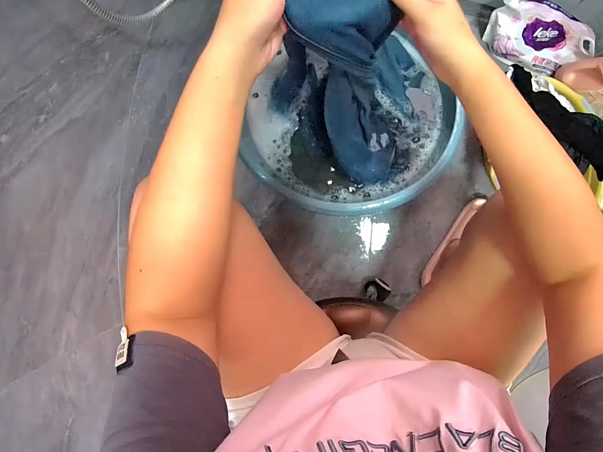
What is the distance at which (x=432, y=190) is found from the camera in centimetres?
72.4

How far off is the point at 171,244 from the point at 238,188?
1.747ft

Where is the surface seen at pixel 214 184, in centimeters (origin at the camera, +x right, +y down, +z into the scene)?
(-6.9, -3.3, 24.7)

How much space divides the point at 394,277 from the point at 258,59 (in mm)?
609

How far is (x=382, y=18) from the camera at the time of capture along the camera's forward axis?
236 mm

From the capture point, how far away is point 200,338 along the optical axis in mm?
262

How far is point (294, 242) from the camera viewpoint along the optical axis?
0.77 metres

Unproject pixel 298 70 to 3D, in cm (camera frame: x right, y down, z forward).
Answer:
(-1.3, -32.4, 61.5)

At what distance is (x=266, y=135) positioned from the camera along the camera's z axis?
2.125 ft

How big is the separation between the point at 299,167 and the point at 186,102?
1.429 feet

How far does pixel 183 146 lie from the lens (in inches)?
8.99

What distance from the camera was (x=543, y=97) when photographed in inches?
19.75

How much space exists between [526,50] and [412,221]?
57.7 centimetres

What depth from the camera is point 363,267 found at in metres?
0.74

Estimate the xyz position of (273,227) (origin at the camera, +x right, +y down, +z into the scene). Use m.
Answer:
(-0.066, 0.004, 0.770)

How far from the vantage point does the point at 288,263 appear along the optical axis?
770 millimetres

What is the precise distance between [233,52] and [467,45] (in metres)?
0.19
